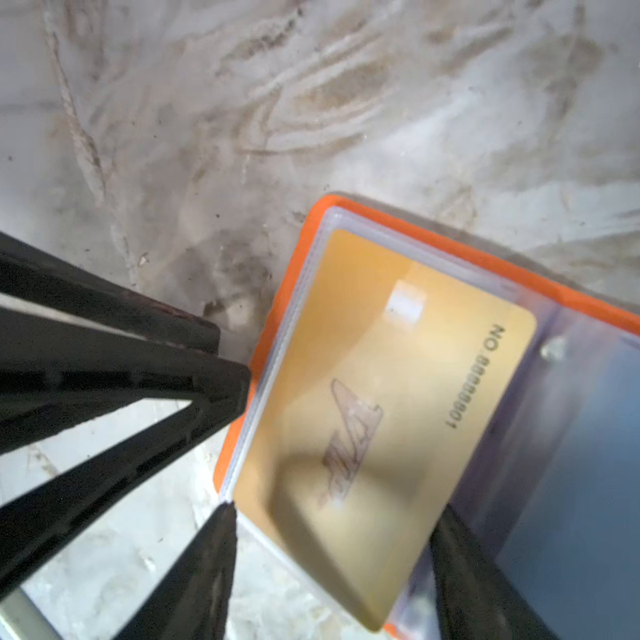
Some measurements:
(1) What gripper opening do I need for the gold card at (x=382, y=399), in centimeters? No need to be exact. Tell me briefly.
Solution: The gold card at (x=382, y=399) is approximately 5 cm in width.
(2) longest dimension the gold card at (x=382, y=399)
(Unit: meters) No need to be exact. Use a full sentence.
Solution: Based on the photo, the length of the gold card at (x=382, y=399) is estimated at 0.08 m.
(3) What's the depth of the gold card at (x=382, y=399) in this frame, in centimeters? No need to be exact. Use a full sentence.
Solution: Relative to the camera, the gold card at (x=382, y=399) sits at a depth of 9 cm.
